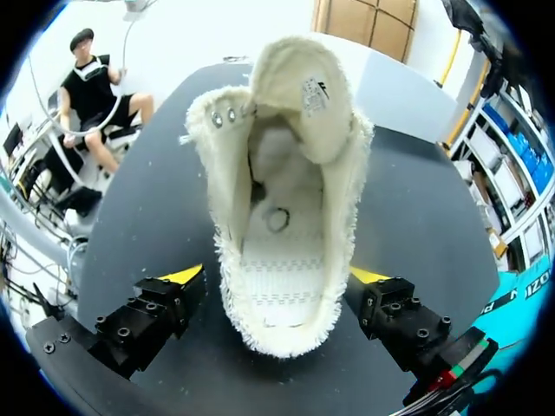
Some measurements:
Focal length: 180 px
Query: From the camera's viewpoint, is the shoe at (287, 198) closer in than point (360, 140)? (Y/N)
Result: N
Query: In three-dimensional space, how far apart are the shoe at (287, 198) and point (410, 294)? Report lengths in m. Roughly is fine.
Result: 0.12
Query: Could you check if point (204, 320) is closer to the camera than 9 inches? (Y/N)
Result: Y
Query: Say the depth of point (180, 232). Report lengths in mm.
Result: 145
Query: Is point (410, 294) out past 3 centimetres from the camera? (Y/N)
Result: Y
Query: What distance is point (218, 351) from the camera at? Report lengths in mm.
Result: 95
